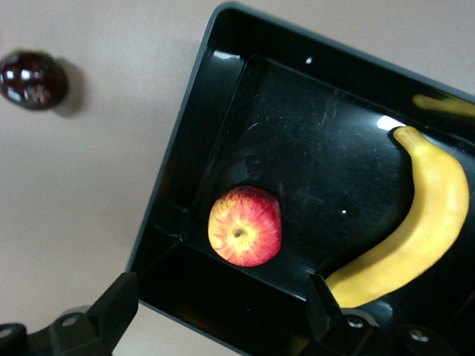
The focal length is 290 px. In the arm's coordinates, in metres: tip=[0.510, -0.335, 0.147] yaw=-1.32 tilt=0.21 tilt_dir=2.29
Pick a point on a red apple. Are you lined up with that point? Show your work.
Red apple: at (245, 236)
Spot straight below the gripper: (246, 235)
Error right in the picture ≈ -0.001 m
Error up in the picture ≈ -0.001 m
Picture right, in the arm's axes = (cos(yaw), sin(yaw)) = (cos(-1.32), sin(-1.32)) = (0.248, -0.969)
Picture up, in the arm's axes = (-sin(yaw), cos(yaw)) = (0.969, 0.248)
Move = error right × picture right + error up × picture up = -0.001 × (0.248, -0.969) + (-0.001) × (0.969, 0.248) = (-0.001, 0.001) m
Goal = tip + move = (0.510, -0.335) + (-0.001, 0.001) = (0.509, -0.334) m
Length of the move = √((-0.001)² + 0.001²) = 0.001 m
Lined up (within 0.02 m)? 0.001 < 0.02, so yes
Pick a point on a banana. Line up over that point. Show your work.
Banana: at (423, 237)
Spot straight below the gripper: (246, 235)
Error right in the picture ≈ 0.150 m
Error up in the picture ≈ -0.004 m
Picture right, in the arm's axes = (cos(yaw), sin(yaw)) = (cos(-1.32), sin(-1.32)) = (0.248, -0.969)
Picture up, in the arm's axes = (-sin(yaw), cos(yaw)) = (0.969, 0.248)
Move = error right × picture right + error up × picture up = 0.150 × (0.248, -0.969) + (-0.004) × (0.969, 0.248) = (0.033, -0.146) m
Goal = tip + move = (0.510, -0.335) + (0.033, -0.146) = (0.543, -0.481) m
Length of the move = √(0.033² + (-0.146)²) = 0.150 m
Lined up before moving (within 0.02 m)? 0.150 ≥ 0.02, so no
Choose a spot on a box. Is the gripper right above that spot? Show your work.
Box: at (179, 148)
Spot straight below the gripper: (246, 235)
Error right in the picture ≈ -0.047 m
Error up in the picture ≈ 0.076 m
Picture right, in the arm's axes = (cos(yaw), sin(yaw)) = (cos(-1.32), sin(-1.32)) = (0.248, -0.969)
Picture up, in the arm's axes = (-sin(yaw), cos(yaw)) = (0.969, 0.248)
Move = error right × picture right + error up × picture up = -0.047 × (0.248, -0.969) + 0.076 × (0.969, 0.248) = (0.062, 0.064) m
Goal = tip + move = (0.510, -0.335) + (0.062, 0.064) = (0.572, -0.271) m
Length of the move = √(0.062² + 0.064²) = 0.089 m
Lined up (within 0.02 m)? 0.089 ≥ 0.02, so no
